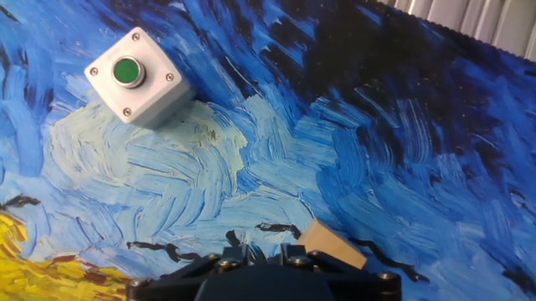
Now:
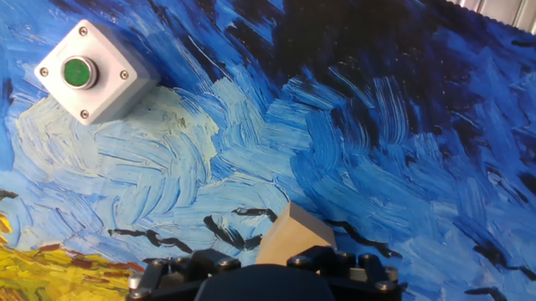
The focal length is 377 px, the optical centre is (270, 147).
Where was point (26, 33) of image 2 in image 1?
[75, 48]
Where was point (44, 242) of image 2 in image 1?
[60, 252]
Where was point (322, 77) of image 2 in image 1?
[349, 97]
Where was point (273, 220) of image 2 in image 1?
[297, 237]
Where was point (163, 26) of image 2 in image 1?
[203, 47]
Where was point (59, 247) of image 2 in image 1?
[74, 258]
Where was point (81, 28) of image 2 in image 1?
[134, 34]
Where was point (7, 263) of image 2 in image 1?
[16, 276]
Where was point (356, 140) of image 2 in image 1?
[381, 158]
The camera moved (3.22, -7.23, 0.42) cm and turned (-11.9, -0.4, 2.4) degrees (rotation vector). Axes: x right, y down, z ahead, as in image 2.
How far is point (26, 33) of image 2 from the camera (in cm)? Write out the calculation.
Match in image 1: (75, 48)
Lens distortion: small
With the camera's turn undone = (75, 48) rotated by (11.9, 0.4, -2.4) degrees = (57, -32)
Parallax in y = -32 - 33 = -65 px
Pixels from centre = -32 - 147 = -179 px
Depth = (focal length · move down - pixels from centre · move ahead) / parallax = (377 · (-7.23) - (-179) · 0.42) / (-65) = (-2725.71 - (-75.18)) / (-65) = -2650.53 / (-65) = 40.8 cm
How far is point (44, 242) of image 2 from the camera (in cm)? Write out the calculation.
Match in image 1: (60, 252)
Lens distortion: small
With the camera's turn undone = (60, 252) rotated by (11.9, 0.4, -2.4) degrees = (74, 179)
Parallax in y = 179 - 242 = -63 px
Pixels from centre = 179 - 147 = 32 px
Depth = (focal length · move down - pixels from centre · move ahead) / parallax = (377 · (-7.23) - 32 · 0.42) / (-63) = (-2725.71 - 13.44) / (-63) = -2739.15 / (-63) = 43.5 cm
